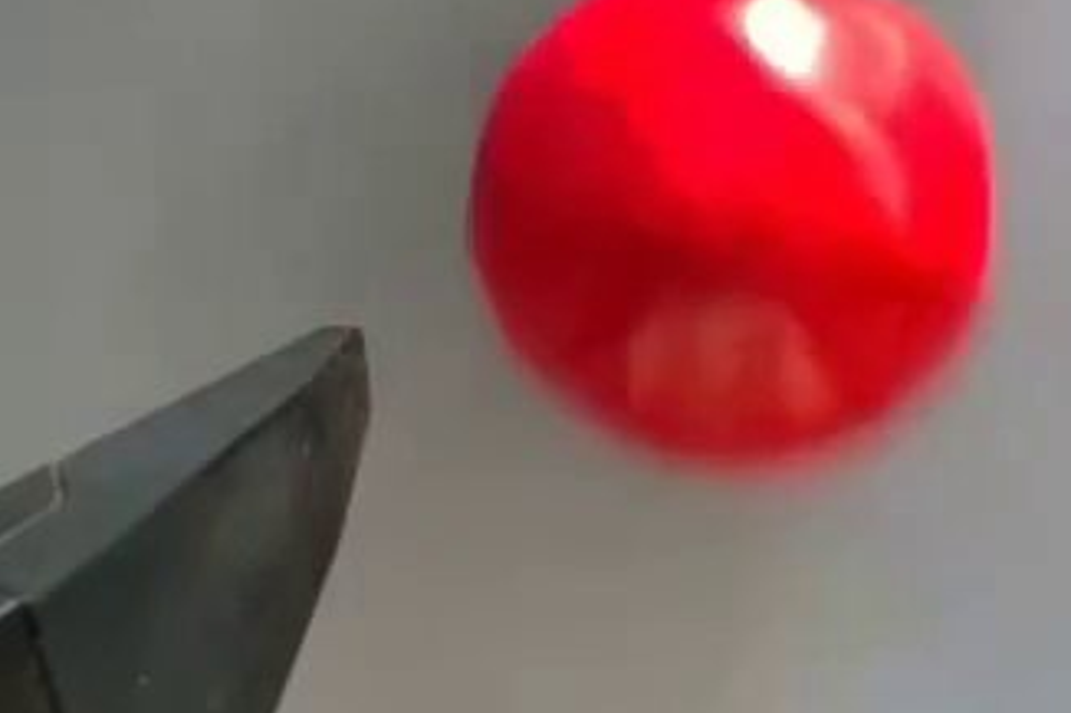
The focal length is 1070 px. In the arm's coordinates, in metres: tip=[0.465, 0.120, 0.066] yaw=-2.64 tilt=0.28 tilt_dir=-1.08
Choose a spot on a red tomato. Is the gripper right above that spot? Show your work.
Red tomato: pixel (734, 192)
Going straight down, the gripper lands at: (757, 324)
Offset right in the image ≈ -0.003 m
Offset up in the image ≈ 0.019 m
Image right, in the arm's axes = (cos(yaw), sin(yaw)) = (cos(-2.64), sin(-2.64)) = (-0.877, -0.481)
Image up, in the arm's axes = (-sin(yaw), cos(yaw)) = (0.481, -0.877)
Move = offset right · image right + offset up · image up = -0.003 · (-0.877, -0.481) + 0.019 · (0.481, -0.877) = (0.012, -0.015) m
Target = tip + move = (0.465, 0.120) + (0.012, -0.015) = (0.477, 0.105) m
Distance to move = √(0.012² + (-0.015)²) = 0.019 m
Lined up (within 0.02 m)? 0.019 < 0.02, so yes
